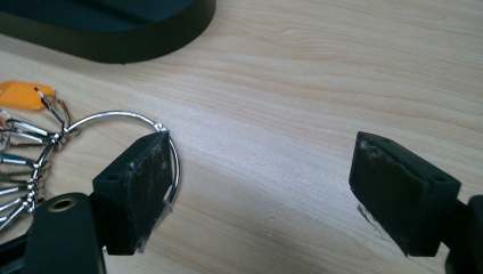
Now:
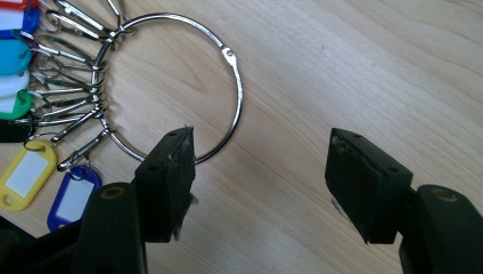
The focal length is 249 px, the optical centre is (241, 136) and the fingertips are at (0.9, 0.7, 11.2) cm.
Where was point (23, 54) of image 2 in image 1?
out of view
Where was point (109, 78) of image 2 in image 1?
[50, 175]
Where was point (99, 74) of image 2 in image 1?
[40, 171]
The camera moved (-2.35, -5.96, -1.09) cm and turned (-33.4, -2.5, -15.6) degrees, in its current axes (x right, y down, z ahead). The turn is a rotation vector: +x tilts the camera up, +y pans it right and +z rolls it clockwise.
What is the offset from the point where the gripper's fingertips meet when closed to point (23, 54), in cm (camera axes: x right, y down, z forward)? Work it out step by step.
Match in image 1: out of view, so can't triangulate
Depth by eye ≈ 13.5 cm
Right of the camera = (x - centre x) × depth / focal length = (23 - 241) × 13.5 / 249 = -11.8 cm
Down from the camera = (y - centre y) × depth / focal length = (54 - 136) × 13.5 / 249 = -4.4 cm
Offset = (right, down, depth) - fingertips = (-11.8, -4.4, 13.5) - (0.9, 0.7, 11.2) = (-12.7, -5.1, 2.3) cm
Would closing now pinch that exact spot? no
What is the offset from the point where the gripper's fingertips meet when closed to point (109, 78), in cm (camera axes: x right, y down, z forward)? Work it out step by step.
Match in image 1: (50, 175)
Lens distortion: small
With the camera's turn undone = (50, 175) rotated by (33.4, 2.5, 15.6) degrees = (57, -36)
Disparity in y = -36 - 78 = -114 px
Pixels from centre = -36 - 136 = -172 px
Depth = (focal length × move down - pixels from centre × move ahead) / disparity = (249 × (-5.96) - (-172) × (-1.09)) / (-114) = (-1484.04 - 187.48) / (-114) = -1671.52 / (-114) = 14.7 cm
Right of the camera = (x - centre x) × depth / focal length = (109 - 241) × 14.7 / 249 = -7.8 cm
Down from the camera = (y - centre y) × depth / focal length = (78 - 136) × 14.7 / 249 = -3.4 cm
Offset = (right, down, depth) - fingertips = (-7.8, -3.4, 14.7) - (0.9, 0.7, 11.2) = (-8.7, -4.1, 3.5) cm
Would closing now pinch that exact spot? no
